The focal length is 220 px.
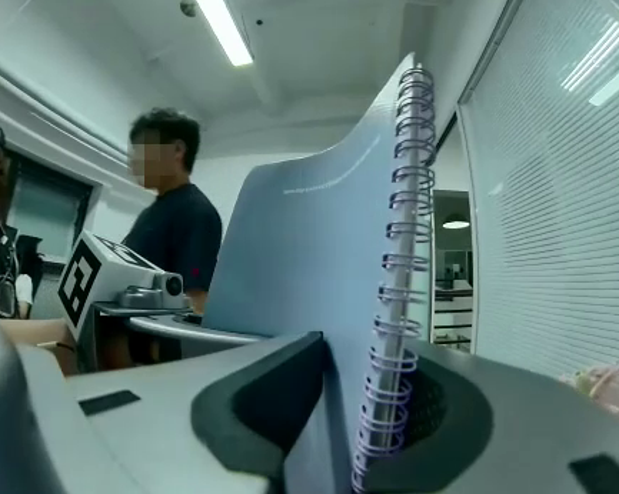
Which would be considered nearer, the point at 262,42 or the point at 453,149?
the point at 262,42

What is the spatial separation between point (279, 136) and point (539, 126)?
8.281 ft

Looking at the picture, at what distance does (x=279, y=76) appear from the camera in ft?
6.808

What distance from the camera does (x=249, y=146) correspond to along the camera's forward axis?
2543mm

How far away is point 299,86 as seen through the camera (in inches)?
87.09

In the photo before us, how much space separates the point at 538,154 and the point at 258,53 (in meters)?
2.383

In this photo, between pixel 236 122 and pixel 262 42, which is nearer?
pixel 262 42

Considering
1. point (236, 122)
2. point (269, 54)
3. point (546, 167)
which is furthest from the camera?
point (236, 122)

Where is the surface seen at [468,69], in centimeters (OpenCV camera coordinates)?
(90.1, -106.1, 81.4)

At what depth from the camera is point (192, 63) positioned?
5.917 feet

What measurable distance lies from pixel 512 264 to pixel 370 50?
226.5cm

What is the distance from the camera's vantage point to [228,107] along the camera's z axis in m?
2.590

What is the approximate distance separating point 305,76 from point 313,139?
747 mm

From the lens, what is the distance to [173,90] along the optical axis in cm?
210.9

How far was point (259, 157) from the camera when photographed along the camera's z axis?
2.487 m

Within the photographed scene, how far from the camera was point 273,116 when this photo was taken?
2.512 m

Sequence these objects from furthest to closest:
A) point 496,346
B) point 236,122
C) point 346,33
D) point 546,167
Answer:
point 236,122, point 346,33, point 496,346, point 546,167

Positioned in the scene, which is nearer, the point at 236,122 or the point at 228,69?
the point at 228,69

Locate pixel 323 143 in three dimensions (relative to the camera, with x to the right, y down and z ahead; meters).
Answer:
(0.138, -1.189, 2.316)

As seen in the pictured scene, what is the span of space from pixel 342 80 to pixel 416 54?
2.904ft

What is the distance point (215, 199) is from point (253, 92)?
1.398 metres

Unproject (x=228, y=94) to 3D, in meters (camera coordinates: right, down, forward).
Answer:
(-1.097, -1.878, 2.337)

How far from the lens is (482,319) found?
0.852 metres
